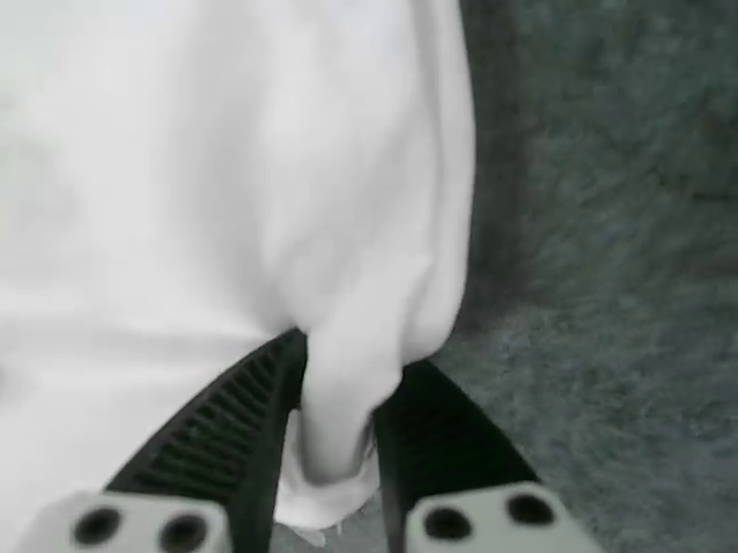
Q1. How far is it from the surface at (x=333, y=91) over to the surface at (x=252, y=235), in m? Reply in plain English.
A1. I'd say 0.033 m.

Q2. Check whether the distance from the camera to the surface at (x=252, y=235) is below 0.05 m.
A2. Nope.

Q3. Who is nearer to the camera, the surface at (x=622, y=222) or the surface at (x=417, y=485)? Reply in plain English.
A3. The surface at (x=417, y=485) is closer to the camera.

Q4. From where this photo was taken, how far away is the surface at (x=611, y=296), in m? Reply in plain English.
A4. That's 0.112 m.

Q5. Camera-to-surface at (x=333, y=91) range, in m? Reply in plain English.
A5. It's roughly 0.093 m from the lens.

Q6. How far into the scene is the surface at (x=263, y=73), counting from the camera, in m? Reply in plain English.
A6. Maybe 0.093 m.

